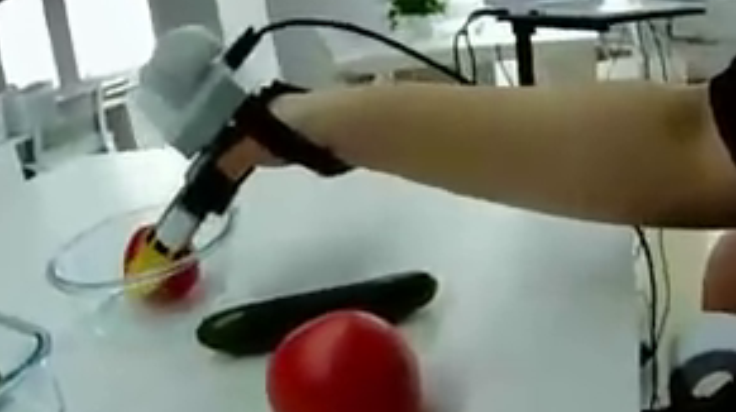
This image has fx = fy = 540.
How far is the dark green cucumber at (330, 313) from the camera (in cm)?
36.7
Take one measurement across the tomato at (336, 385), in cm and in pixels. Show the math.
Actual size ≈ 7.0 cm
Endpoints: (269, 385), (418, 385)
Size in pixels = 418 - 269 = 149 px
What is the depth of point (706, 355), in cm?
35.2
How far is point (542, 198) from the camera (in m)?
0.316
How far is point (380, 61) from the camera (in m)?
2.306
